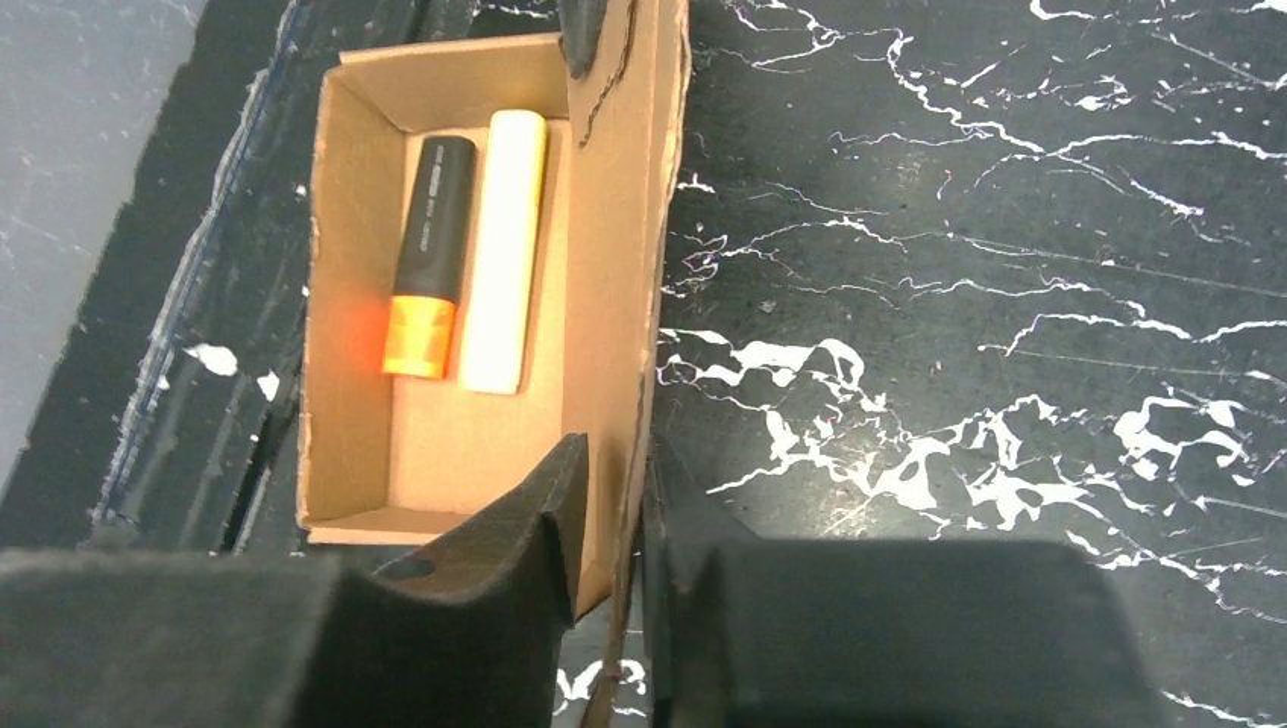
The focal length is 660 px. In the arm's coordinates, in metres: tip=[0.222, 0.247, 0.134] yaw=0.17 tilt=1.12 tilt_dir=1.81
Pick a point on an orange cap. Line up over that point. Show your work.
Orange cap: at (422, 317)
Where the gripper would land: (664, 485)
Error right in the image ≈ -0.097 m
Error up in the image ≈ 0.067 m
Image right, in the arm's axes = (cos(yaw), sin(yaw)) = (cos(0.17), sin(0.17)) = (0.986, 0.169)
Image up, in the arm's axes = (-sin(yaw), cos(yaw)) = (-0.169, 0.986)
Move = error right · image right + error up · image up = -0.097 · (0.986, 0.169) + 0.067 · (-0.169, 0.986) = (-0.107, 0.050) m
New position = tip + move = (0.222, 0.247) + (-0.107, 0.050) = (0.115, 0.297) m
Length of the move = √((-0.107)² + 0.050²) = 0.118 m
Already lined up (within 0.02 m)? 0.118 ≥ 0.02, so no
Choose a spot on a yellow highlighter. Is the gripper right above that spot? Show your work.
Yellow highlighter: at (494, 337)
Where the gripper would land: (664, 485)
Error right in the image ≈ -0.067 m
Error up in the image ≈ 0.058 m
Image right, in the arm's axes = (cos(yaw), sin(yaw)) = (cos(0.17), sin(0.17)) = (0.986, 0.169)
Image up, in the arm's axes = (-sin(yaw), cos(yaw)) = (-0.169, 0.986)
Move = error right · image right + error up · image up = -0.067 · (0.986, 0.169) + 0.058 · (-0.169, 0.986) = (-0.076, 0.046) m
New position = tip + move = (0.222, 0.247) + (-0.076, 0.046) = (0.146, 0.293) m
Length of the move = √((-0.076)² + 0.046²) = 0.089 m
Lined up (within 0.02 m)? 0.089 ≥ 0.02, so no
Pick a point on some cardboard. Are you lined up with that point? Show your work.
Cardboard: at (418, 448)
Where the gripper would land: (664, 485)
Error right in the image ≈ -0.105 m
Error up in the image ≈ 0.016 m
Image right, in the arm's axes = (cos(yaw), sin(yaw)) = (cos(0.17), sin(0.17)) = (0.986, 0.169)
Image up, in the arm's axes = (-sin(yaw), cos(yaw)) = (-0.169, 0.986)
Move = error right · image right + error up · image up = -0.105 · (0.986, 0.169) + 0.016 · (-0.169, 0.986) = (-0.106, -0.002) m
New position = tip + move = (0.222, 0.247) + (-0.106, -0.002) = (0.116, 0.245) m
Length of the move = √((-0.106)² + (-0.002)²) = 0.106 m
Lined up (within 0.02 m)? 0.106 ≥ 0.02, so no
